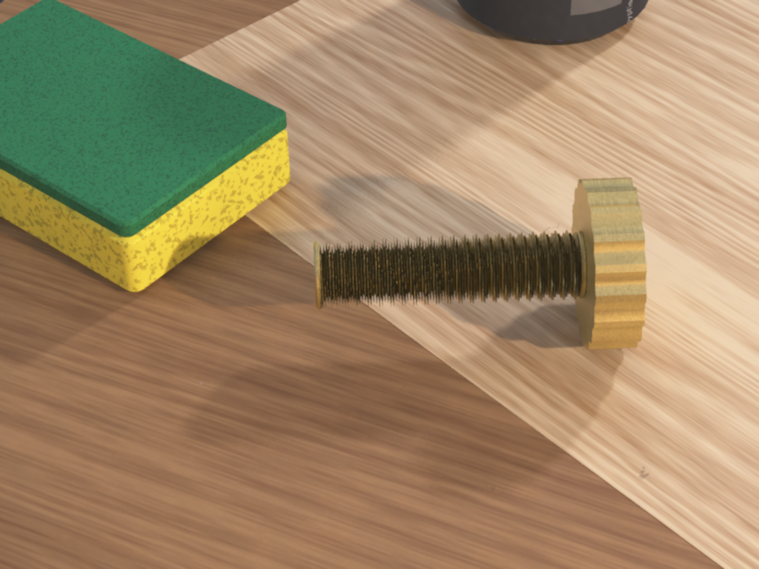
I'd like to know which is nearer the camera: the point at [229, 65] or the bolt near [517, 267].

bolt near [517, 267]

Let me know the depth of the point at [130, 282]. In centimetres, please.

51.5

Depth of the point at [147, 145] from the viewer in centimetres?

52.8

How far does the point at [191, 37] lie from the point of view of this shot in centimetres?

62.3

From the bolt near [517, 267], how far is the point at [173, 104] in centimetres?

13.1

Give me the depth of the point at [737, 338]. In centimetres, please.

50.1

